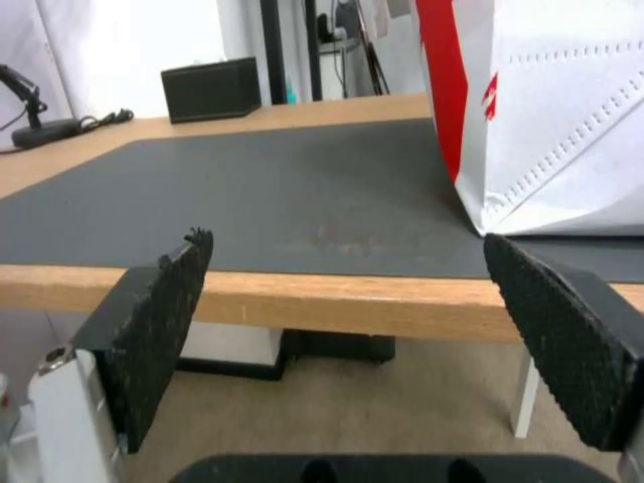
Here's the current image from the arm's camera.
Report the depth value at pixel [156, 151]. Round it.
Roughly 61 centimeters
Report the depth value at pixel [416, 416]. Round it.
Roughly 106 centimeters
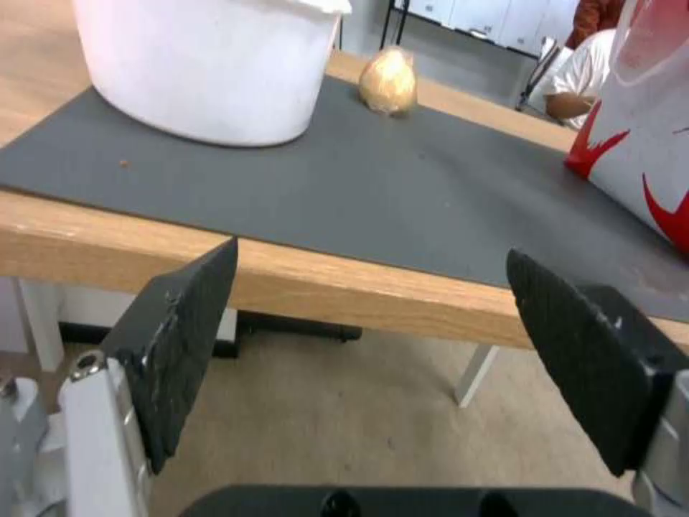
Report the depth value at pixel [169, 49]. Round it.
Roughly 24 centimeters
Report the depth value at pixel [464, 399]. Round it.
Roughly 124 centimeters
